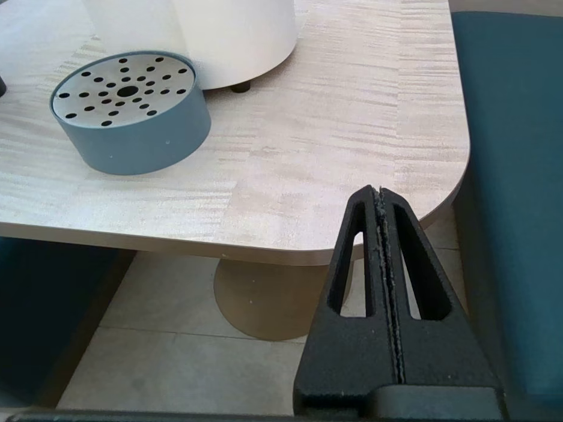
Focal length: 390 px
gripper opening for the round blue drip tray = 11.3cm
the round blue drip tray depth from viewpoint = 31.4cm
